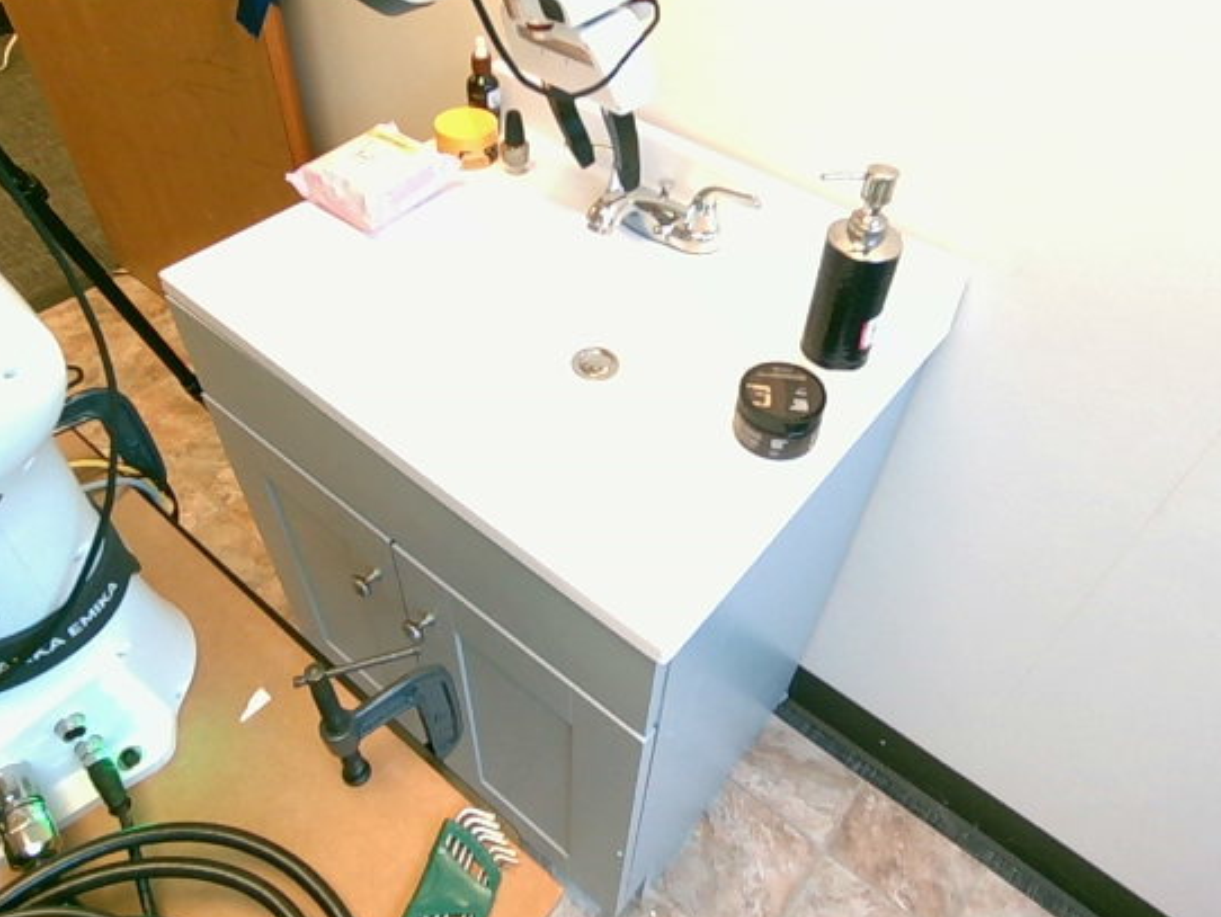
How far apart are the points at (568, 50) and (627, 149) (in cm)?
9.9
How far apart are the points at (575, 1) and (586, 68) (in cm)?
6.9
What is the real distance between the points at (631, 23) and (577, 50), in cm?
6.2
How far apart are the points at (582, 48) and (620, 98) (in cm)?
5.8
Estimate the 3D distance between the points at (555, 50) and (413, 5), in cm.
14.8
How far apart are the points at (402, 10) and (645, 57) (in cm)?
19.6
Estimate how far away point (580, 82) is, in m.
0.78
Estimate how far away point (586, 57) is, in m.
0.75
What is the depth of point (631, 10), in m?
0.72
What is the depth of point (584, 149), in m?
0.90
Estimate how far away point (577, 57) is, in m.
0.76
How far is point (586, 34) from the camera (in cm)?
71.0
